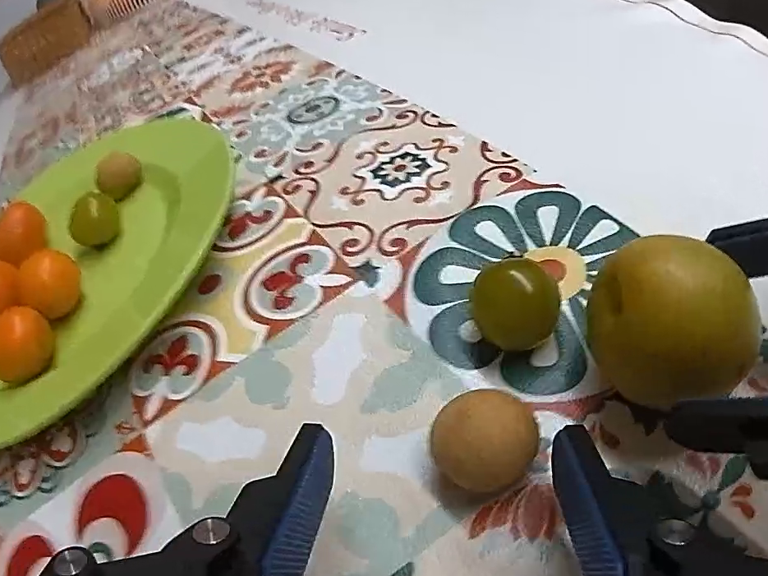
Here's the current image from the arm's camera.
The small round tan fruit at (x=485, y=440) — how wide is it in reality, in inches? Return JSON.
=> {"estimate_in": 1.1}
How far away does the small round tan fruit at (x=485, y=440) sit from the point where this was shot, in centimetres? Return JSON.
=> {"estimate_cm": 11.9}
